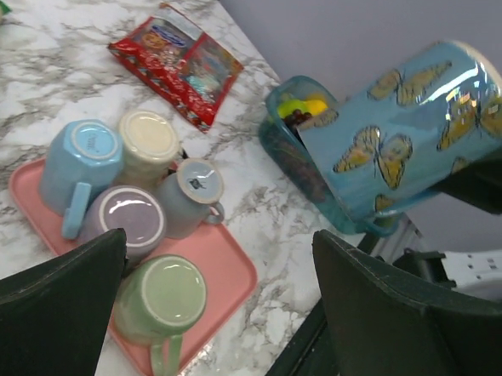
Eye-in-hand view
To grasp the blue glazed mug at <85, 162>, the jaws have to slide left.
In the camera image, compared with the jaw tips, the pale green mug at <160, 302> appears lower.
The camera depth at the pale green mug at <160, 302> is 33 centimetres.
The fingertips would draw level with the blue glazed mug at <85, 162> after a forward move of 15 centimetres.
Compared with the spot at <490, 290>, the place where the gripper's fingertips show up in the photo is higher.
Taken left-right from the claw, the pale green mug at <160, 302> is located 6 centimetres to the left.
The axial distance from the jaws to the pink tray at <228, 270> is 15 centimetres.
